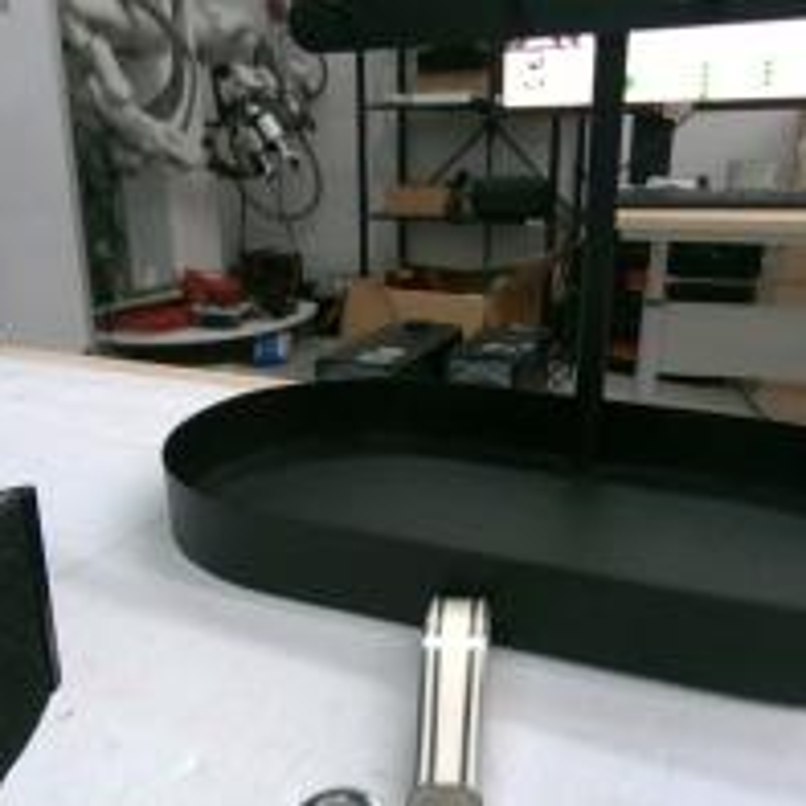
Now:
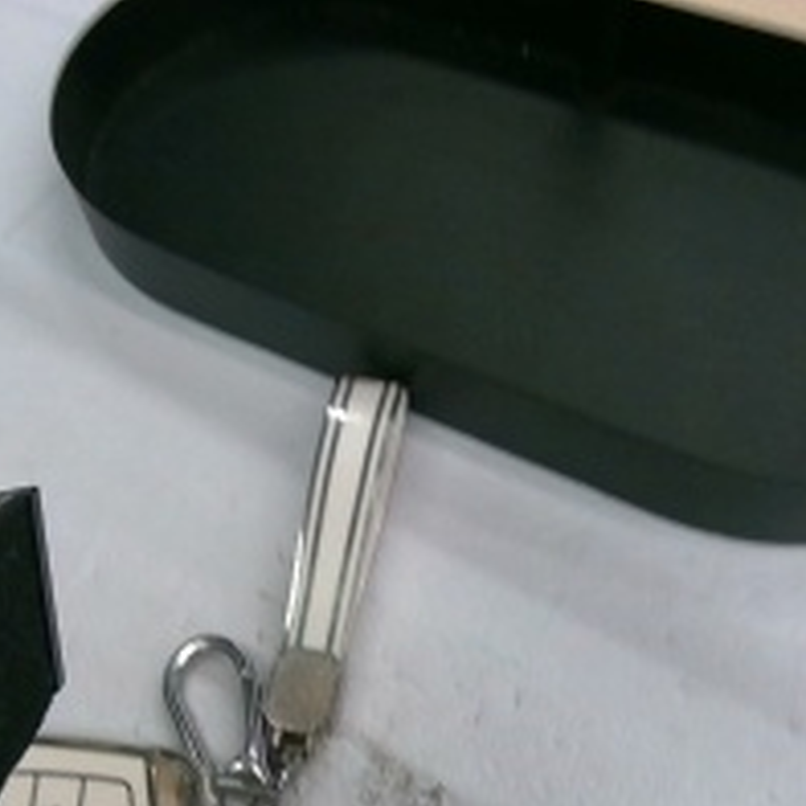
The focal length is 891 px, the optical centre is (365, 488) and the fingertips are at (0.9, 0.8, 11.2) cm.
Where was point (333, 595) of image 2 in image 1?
[459, 749]
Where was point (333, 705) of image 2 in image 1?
out of view
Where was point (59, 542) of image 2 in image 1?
[158, 743]
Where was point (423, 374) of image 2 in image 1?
[506, 589]
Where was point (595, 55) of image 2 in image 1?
[579, 442]
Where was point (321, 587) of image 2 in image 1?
[446, 742]
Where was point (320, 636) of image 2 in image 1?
[452, 776]
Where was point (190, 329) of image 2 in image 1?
[275, 603]
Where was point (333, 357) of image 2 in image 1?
[412, 605]
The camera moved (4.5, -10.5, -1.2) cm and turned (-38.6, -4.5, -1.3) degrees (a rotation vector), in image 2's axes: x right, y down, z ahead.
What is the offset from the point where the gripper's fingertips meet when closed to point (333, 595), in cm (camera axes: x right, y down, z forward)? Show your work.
In image 1: (459, 749)
Lens distortion: small
With the camera's turn undone = (459, 749) rotated by (38.6, 4.5, 1.3) degrees = (539, 125)
Shift in y = 125 - 595 = -470 px
Pixels from centre = 125 - 488 = -363 px
Depth = (focal length × move down - pixels from centre × move ahead) / shift = (891 × (-10.5) - (-363) × (-1.2)) / (-470) = (-9355.5 - 435.6) / (-470) = -9791.1 / (-470) = 20.8 cm
Right of the camera = (x - centre x) × depth / focal length = (333 - 365) × 20.8 / 891 = -0.7 cm
Down from the camera = (y - centre y) × depth / focal length = (595 - 488) × 20.8 / 891 = 2.5 cm
Offset = (right, down, depth) - fingertips = (-0.7, 2.5, 20.8) - (0.9, 0.8, 11.2) = (-1.6, 1.7, 9.6) cm
Between the fingers? no
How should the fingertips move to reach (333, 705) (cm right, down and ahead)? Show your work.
In image 1: out of view, so can't triangulate
Depth by eye ≈ 19.8 cm
Right of the camera = (x - centre x) × depth / focal length = (333 - 365) × 19.8 / 891 = -0.7 cm
Down from the camera = (y - centre y) × depth / focal length = (705 - 488) × 19.8 / 891 = 4.8 cm
Offset = (right, down, depth) - fingertips = (-0.7, 4.8, 19.8) - (0.9, 0.8, 11.2) = (-1.6, 4.0, 8.6) cm
Between the fingers? no
